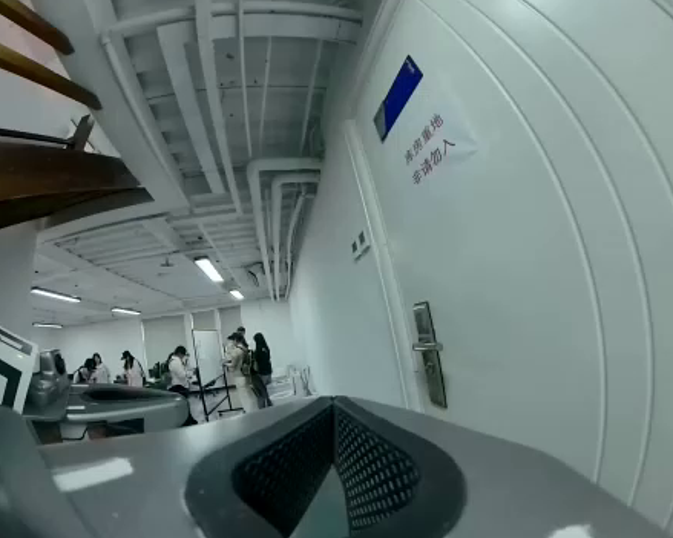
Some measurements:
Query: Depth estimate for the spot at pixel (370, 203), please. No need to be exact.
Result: 92 cm
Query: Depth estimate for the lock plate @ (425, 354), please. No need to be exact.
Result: 67 cm
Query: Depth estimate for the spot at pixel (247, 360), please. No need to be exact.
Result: 309 cm
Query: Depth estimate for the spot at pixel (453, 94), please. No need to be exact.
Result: 46 cm
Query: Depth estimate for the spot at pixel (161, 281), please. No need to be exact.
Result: 309 cm
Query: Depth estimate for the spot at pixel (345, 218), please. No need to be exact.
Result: 124 cm
